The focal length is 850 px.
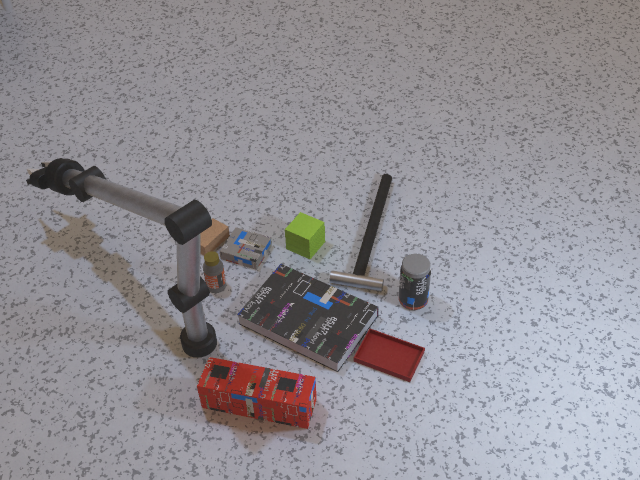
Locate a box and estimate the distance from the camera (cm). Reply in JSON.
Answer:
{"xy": [246, 248], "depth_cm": 182.8}

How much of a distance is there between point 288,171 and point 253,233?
24.3 cm

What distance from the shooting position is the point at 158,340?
1696 millimetres

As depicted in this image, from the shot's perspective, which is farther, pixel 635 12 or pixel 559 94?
pixel 635 12

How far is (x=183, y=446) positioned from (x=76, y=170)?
61.3 cm

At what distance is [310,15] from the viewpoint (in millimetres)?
2515

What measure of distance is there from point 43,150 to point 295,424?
3.369 ft

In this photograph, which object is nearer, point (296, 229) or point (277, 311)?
point (277, 311)

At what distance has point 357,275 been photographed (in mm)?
1766

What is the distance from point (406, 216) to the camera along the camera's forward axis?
191.9cm

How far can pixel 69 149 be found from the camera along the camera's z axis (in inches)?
83.33

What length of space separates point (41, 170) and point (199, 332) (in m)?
0.509

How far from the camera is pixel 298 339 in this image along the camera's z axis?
5.414 ft

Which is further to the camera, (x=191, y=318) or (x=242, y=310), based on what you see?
(x=242, y=310)

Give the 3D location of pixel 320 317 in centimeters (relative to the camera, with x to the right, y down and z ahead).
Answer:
(0.1, 15.4, 168.6)

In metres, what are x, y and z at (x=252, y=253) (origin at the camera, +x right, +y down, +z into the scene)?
(-0.144, 0.029, 1.817)

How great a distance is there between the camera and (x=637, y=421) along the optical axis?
5.045 ft

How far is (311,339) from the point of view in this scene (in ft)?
5.411
